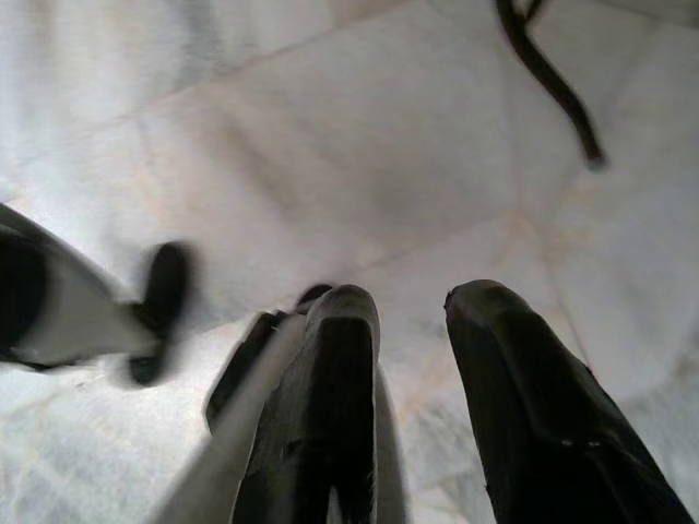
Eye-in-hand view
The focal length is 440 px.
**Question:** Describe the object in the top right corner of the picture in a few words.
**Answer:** A thin, dark, curved leg or rod

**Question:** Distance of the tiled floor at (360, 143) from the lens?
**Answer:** 61 cm

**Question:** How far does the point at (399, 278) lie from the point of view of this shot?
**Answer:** 63 cm

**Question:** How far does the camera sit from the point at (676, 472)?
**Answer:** 62 cm

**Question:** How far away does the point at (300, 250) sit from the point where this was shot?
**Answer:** 62 cm

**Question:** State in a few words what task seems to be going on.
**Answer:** No clear task; the gripper is empty above the floor

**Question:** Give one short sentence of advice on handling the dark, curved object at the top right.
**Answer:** Approach it slowly and grip it across its thin width, since it may be attached to something out of view.

